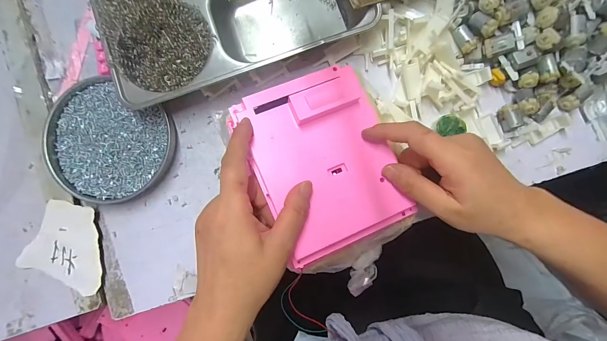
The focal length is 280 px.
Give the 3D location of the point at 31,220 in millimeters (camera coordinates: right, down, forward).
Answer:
(-311, 58, 323)

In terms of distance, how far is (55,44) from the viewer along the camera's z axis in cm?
33.6

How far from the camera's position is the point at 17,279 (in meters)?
0.316

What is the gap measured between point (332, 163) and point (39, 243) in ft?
1.119

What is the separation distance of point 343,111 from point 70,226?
0.325 m

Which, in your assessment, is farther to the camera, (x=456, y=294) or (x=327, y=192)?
(x=456, y=294)

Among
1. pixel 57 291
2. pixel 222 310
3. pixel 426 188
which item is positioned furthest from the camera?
pixel 57 291

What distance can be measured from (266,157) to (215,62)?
125mm

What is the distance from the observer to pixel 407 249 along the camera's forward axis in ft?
1.160

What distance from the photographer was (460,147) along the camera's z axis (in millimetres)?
214

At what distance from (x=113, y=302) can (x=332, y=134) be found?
309 millimetres

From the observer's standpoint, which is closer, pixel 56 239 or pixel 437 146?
pixel 437 146

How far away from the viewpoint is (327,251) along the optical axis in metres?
0.252

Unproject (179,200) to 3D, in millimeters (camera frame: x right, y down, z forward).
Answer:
(-143, 35, 326)

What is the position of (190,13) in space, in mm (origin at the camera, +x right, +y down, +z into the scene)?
(-116, -160, 289)

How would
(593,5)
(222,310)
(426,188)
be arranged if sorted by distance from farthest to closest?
(593,5) > (426,188) > (222,310)

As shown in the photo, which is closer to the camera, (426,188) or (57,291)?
(426,188)

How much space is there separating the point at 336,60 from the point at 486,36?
16.0 cm

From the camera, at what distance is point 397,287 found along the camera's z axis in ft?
1.136

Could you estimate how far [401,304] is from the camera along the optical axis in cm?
33.9

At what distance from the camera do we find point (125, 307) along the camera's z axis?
1.055 ft

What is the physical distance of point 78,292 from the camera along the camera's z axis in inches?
12.32

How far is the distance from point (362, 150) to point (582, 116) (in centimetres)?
26.6
